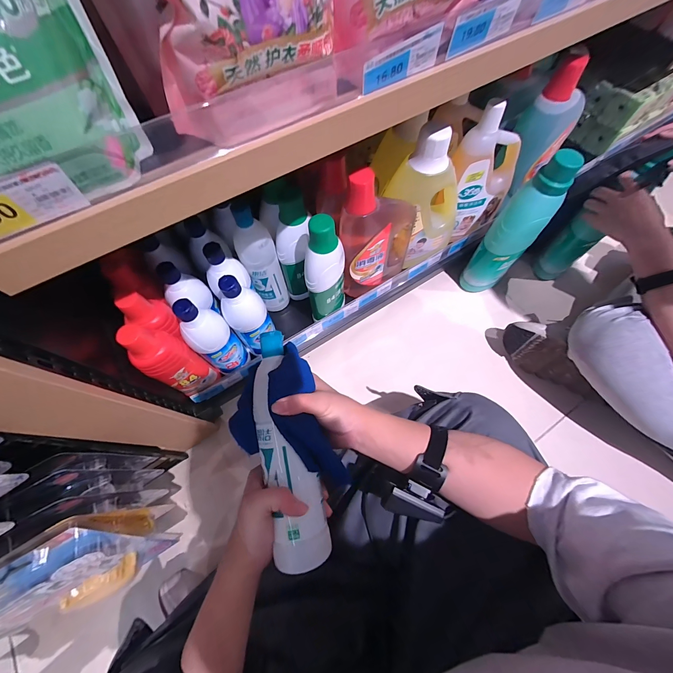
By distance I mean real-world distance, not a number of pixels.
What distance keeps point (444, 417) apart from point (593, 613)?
21.4 centimetres

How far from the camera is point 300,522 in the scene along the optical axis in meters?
0.33

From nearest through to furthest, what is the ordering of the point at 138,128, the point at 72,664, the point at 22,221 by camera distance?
the point at 22,221 → the point at 138,128 → the point at 72,664

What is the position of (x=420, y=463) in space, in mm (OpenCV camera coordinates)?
(95, 144, 337)

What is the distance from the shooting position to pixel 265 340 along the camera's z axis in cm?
36.5

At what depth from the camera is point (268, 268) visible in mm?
531

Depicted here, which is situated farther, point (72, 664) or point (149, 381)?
point (72, 664)

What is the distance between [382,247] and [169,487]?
0.63 m

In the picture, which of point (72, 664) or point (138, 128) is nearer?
point (138, 128)

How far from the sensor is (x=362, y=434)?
35.4 centimetres

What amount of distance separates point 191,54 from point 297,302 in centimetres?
47.8

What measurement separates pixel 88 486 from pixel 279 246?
1.446 feet

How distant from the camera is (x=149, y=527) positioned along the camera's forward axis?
45.8 cm

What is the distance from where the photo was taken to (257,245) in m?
0.47

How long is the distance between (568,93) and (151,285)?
0.79 metres

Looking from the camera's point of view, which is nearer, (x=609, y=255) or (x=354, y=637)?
(x=354, y=637)

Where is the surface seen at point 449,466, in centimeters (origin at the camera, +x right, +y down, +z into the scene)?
(12.7, 14.6, 33.3)

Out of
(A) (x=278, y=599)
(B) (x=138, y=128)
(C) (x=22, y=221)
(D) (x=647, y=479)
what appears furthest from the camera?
(D) (x=647, y=479)

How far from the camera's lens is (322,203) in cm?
50.0

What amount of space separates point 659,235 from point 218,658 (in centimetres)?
82.2

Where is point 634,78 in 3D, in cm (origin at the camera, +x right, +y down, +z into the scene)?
(75.4, -65.4, 75.2)

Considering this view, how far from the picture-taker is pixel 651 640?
197mm

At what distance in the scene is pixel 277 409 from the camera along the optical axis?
0.32 meters
